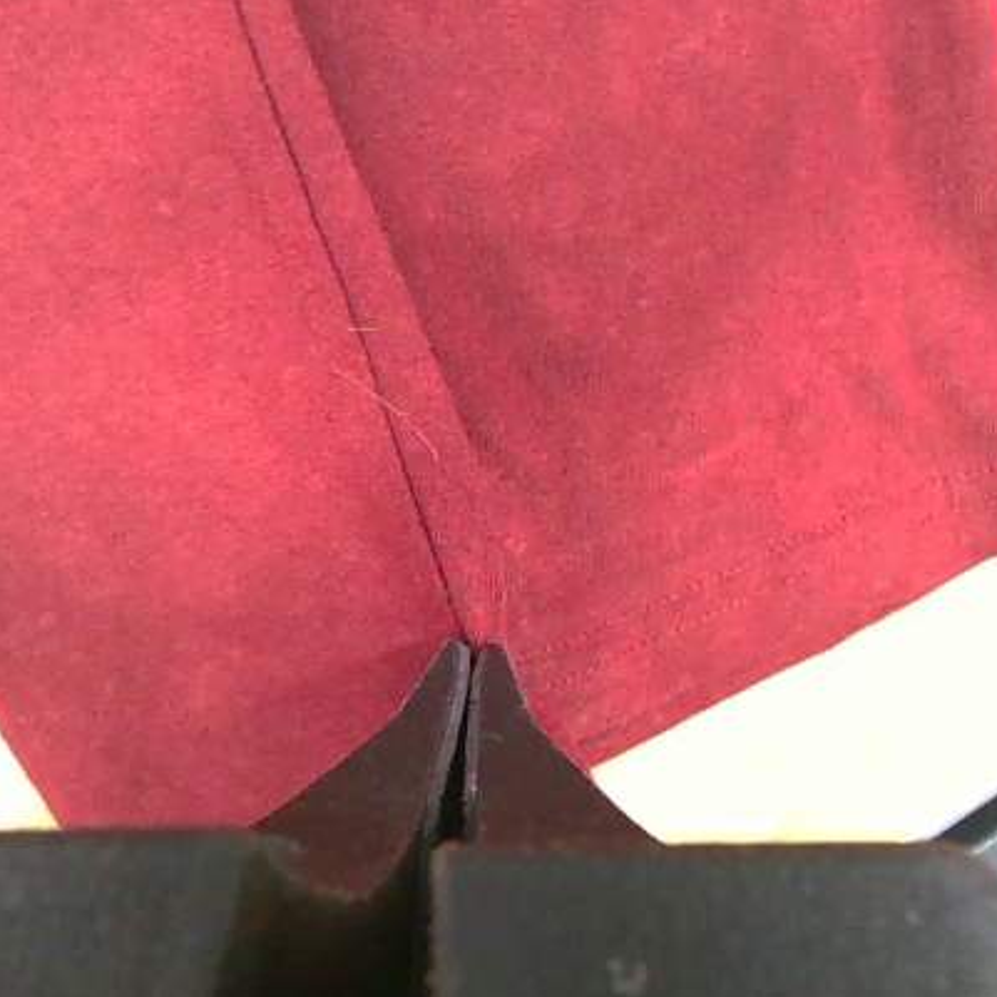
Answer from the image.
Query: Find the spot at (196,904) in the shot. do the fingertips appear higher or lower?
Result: higher
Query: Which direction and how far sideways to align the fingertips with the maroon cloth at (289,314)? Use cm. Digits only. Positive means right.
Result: -3.2
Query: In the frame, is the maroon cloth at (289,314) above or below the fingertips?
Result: above
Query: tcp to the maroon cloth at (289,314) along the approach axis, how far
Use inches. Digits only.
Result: 2.2
